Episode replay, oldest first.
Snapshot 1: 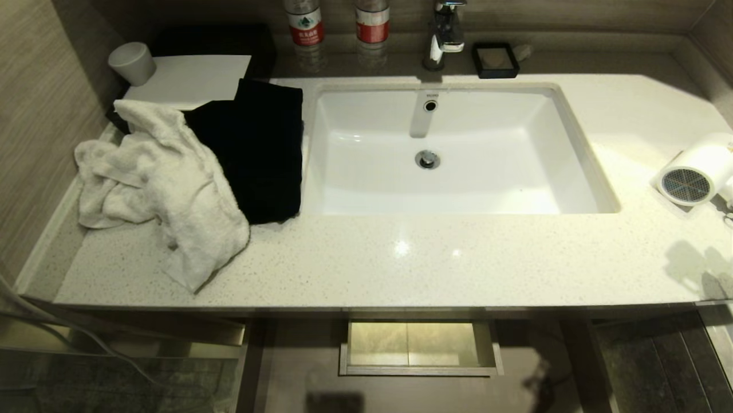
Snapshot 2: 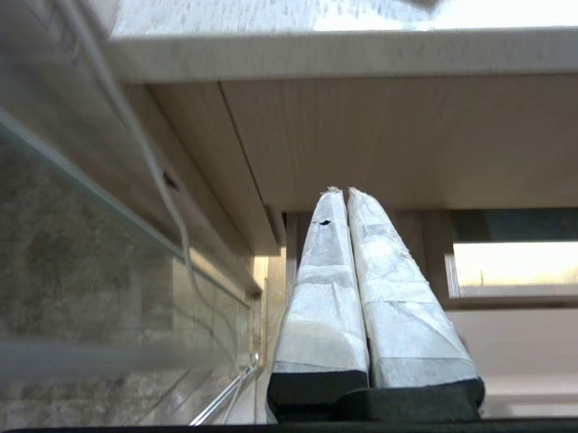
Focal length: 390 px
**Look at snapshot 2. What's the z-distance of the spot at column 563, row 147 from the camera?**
15.1 in

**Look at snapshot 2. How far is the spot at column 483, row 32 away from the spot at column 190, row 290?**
16.3 in

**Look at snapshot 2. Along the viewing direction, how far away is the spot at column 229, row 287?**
27.1 in

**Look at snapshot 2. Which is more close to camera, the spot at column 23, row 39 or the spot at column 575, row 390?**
The spot at column 23, row 39

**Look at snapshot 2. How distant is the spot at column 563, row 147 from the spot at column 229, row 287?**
20.9 in

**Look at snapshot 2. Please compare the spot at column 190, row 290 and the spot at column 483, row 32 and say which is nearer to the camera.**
The spot at column 483, row 32

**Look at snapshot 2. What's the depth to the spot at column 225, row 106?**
13.2 in

